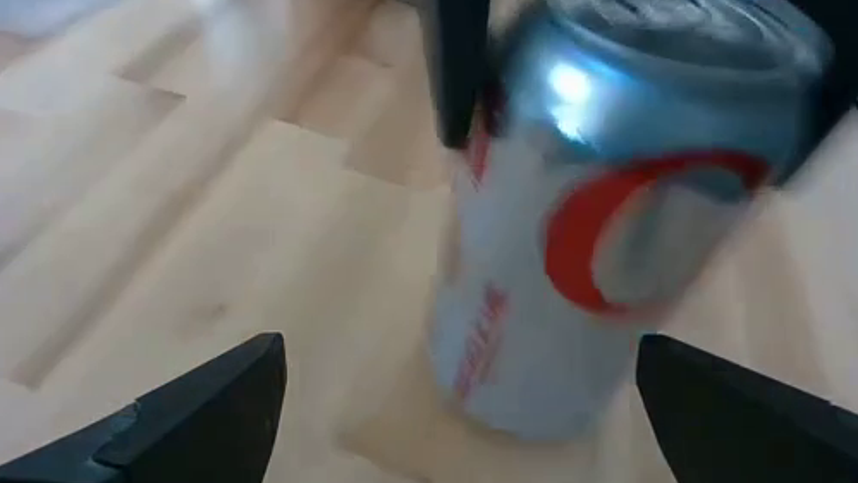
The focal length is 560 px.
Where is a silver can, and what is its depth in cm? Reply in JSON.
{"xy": [640, 126], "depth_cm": 9.2}
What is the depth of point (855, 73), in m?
0.111
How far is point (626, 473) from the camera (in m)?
0.170
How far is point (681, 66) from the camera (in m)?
0.089
